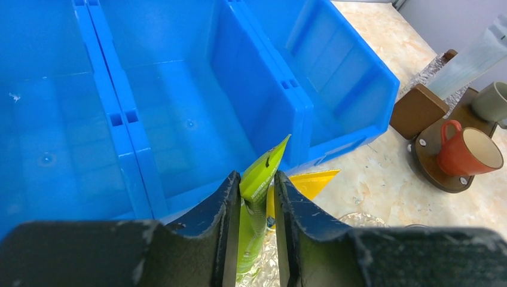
For this image, determine the depth of the blue divided bin at <210, 100>. Measure in inches. Use a full sentence.
=> Along the camera's viewing axis, the blue divided bin at <210, 100> is 14.0 inches out.
How far is the blue divided bin at <210, 100> displaced sideways from the gripper fingers in inches? Use a full sentence.
=> Measured left/right from the fingertips, the blue divided bin at <210, 100> sits 2.6 inches left.
